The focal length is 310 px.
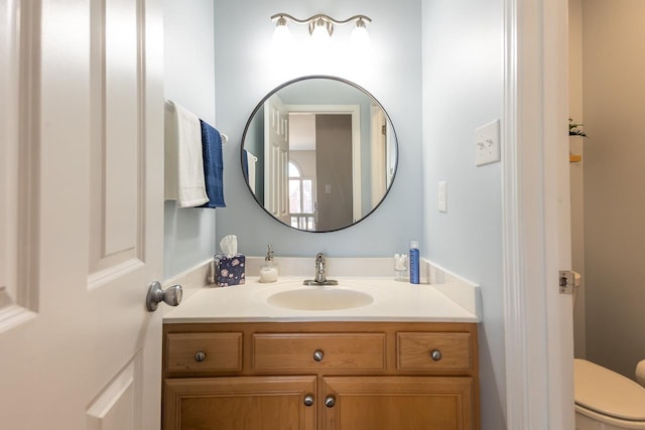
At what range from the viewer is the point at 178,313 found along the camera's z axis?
1040 millimetres

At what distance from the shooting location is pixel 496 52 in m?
0.88

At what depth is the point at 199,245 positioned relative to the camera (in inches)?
53.2

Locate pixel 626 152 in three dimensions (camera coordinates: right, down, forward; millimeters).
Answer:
(1633, -336, 1680)

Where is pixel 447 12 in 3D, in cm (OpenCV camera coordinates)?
(50, -80, 124)

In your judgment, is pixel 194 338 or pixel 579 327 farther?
pixel 579 327

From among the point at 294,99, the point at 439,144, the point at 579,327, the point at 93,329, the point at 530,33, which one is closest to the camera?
the point at 93,329

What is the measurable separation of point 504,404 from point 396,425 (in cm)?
33

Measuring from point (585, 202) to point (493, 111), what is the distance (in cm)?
149

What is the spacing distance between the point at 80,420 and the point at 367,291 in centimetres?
103

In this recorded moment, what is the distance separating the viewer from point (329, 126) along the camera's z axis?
5.12 feet

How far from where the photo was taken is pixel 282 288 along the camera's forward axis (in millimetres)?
1363

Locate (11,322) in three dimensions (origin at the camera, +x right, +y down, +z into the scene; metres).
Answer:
(-0.33, 0.11, 0.33)

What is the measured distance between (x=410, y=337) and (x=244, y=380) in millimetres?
549

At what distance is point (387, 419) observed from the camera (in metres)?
0.99

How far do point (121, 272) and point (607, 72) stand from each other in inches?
97.9

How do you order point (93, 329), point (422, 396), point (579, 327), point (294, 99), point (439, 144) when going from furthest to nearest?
1. point (579, 327)
2. point (294, 99)
3. point (439, 144)
4. point (422, 396)
5. point (93, 329)

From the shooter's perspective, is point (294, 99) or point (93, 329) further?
point (294, 99)

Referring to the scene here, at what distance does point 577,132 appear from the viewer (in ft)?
5.89

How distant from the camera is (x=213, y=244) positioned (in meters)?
1.53

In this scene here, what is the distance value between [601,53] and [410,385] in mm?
2140

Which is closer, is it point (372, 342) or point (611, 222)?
point (372, 342)

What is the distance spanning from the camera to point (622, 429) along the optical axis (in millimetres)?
1045
